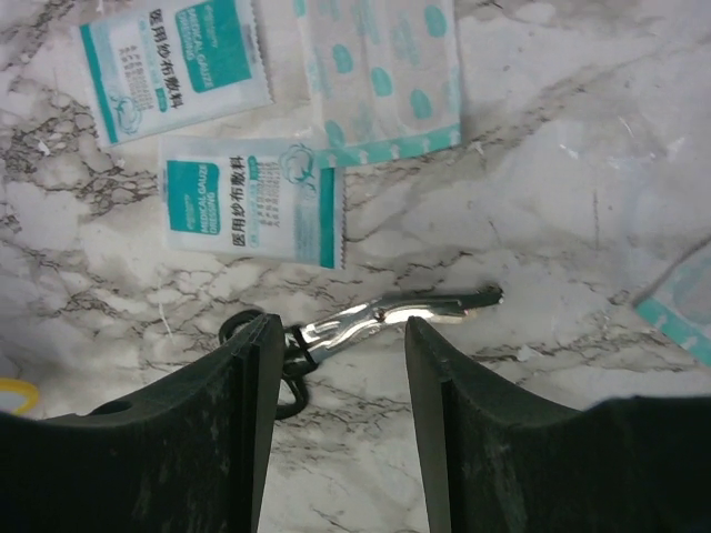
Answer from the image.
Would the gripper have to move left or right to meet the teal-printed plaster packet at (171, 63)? left
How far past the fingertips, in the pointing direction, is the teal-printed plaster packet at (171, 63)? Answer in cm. 12.8 cm
